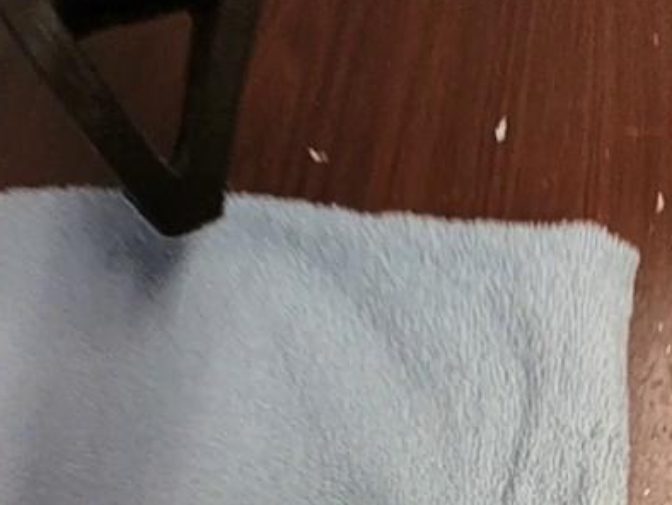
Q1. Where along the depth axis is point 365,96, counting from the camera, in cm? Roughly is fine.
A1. Around 22 centimetres.

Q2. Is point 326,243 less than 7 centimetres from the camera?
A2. Nope.

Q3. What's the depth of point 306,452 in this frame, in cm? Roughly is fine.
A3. Around 15 centimetres.

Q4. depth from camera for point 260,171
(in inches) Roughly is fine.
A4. Around 8 inches.

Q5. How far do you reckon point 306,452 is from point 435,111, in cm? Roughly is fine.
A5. Around 13 centimetres.

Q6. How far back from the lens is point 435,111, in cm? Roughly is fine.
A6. Around 21 centimetres.

